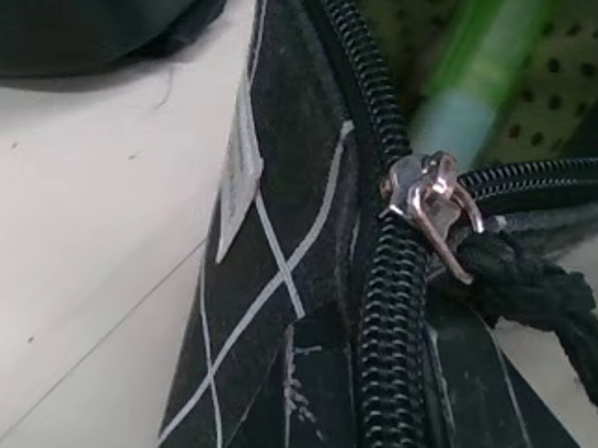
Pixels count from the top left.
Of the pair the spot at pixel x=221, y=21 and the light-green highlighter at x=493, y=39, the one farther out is the spot at pixel x=221, y=21.
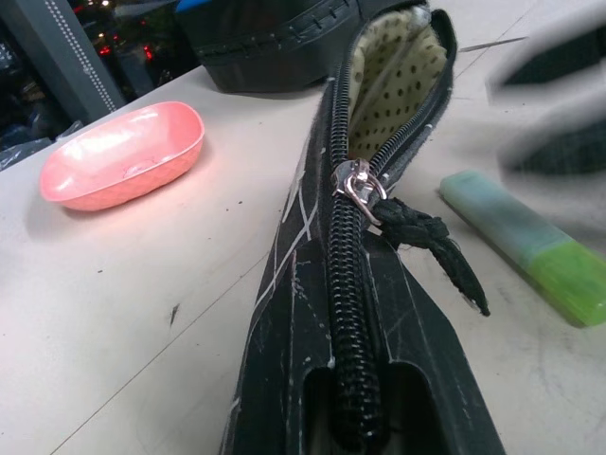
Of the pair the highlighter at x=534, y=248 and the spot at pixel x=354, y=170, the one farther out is the highlighter at x=534, y=248.
